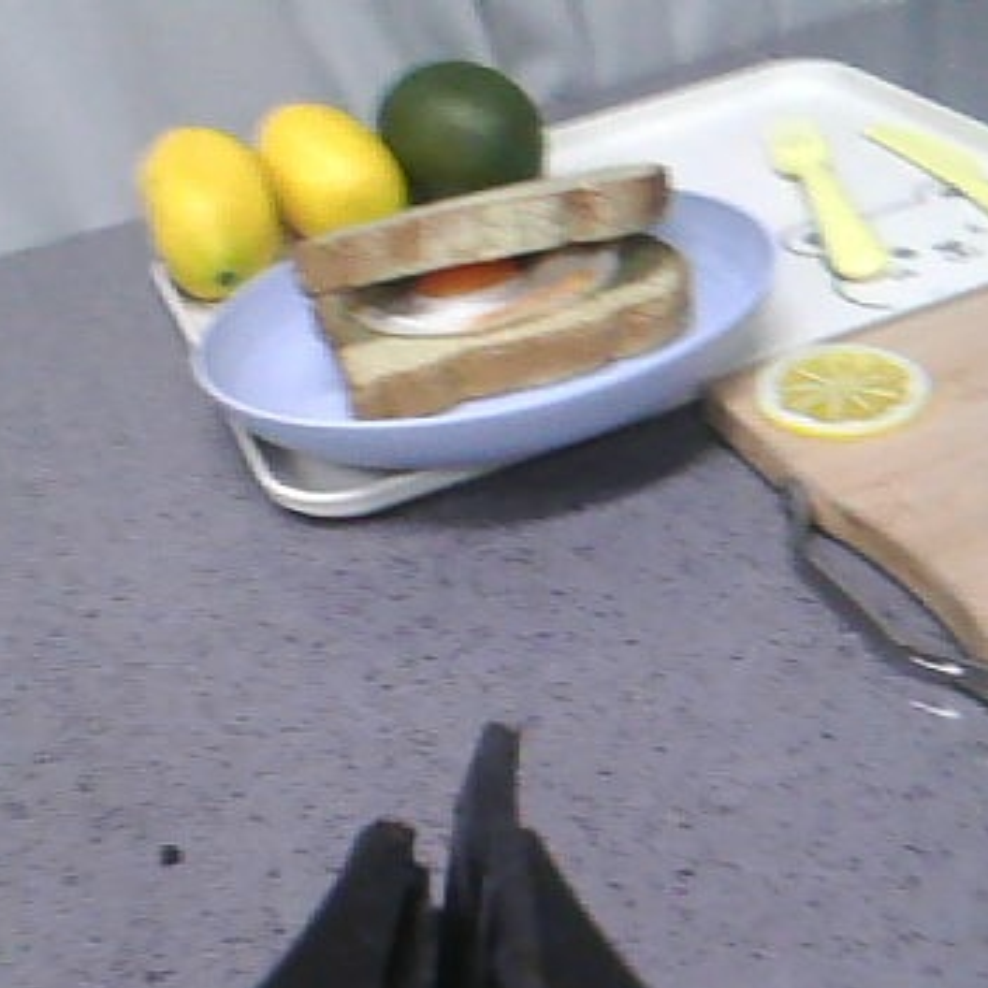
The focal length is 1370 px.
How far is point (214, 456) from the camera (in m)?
0.544
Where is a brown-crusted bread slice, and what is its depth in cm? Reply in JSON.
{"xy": [607, 203], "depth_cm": 49.0}
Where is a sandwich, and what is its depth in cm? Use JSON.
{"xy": [531, 282], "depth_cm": 51.1}
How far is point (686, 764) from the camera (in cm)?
37.5
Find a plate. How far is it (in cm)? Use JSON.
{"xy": [265, 357], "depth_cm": 55.6}
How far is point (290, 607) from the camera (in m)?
0.460
